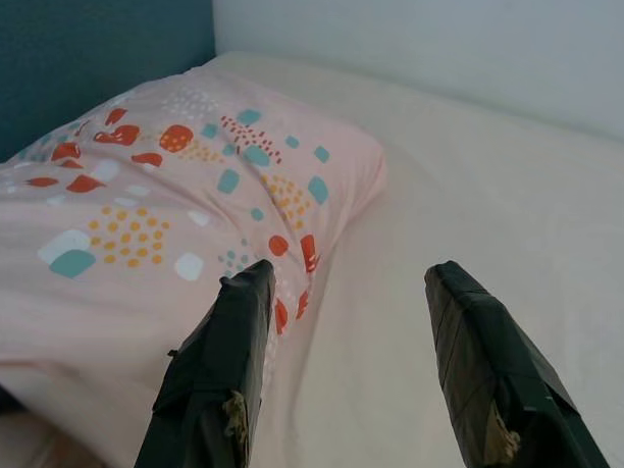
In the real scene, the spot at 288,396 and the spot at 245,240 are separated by 16 centimeters, point to point.
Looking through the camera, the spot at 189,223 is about 34 centimeters away.
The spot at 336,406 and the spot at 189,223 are 22 centimeters apart.
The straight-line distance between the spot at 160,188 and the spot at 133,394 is 17 centimeters.
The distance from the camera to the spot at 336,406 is 39 centimeters.
